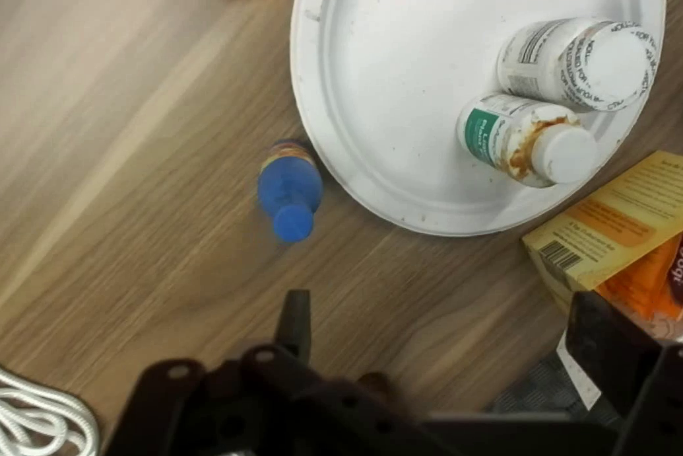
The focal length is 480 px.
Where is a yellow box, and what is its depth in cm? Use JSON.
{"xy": [668, 192], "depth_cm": 29.2}
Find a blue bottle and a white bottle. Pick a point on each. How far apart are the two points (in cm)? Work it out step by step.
Blue bottle: at (290, 187), depth ≈ 22.2 cm
White bottle: at (524, 136), depth ≈ 23.4 cm
Offset across the image ≈ 11.4 cm
Depth offset = 23.4 - 22.2 = 1.2 cm
Distance = √(offset across the image² + depth offset²) = √(11.4² + 1.2²) = 11.5 cm
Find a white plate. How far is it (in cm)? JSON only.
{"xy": [392, 57], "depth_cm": 28.4}
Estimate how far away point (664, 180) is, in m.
0.303
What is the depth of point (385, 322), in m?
0.354
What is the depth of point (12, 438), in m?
0.332
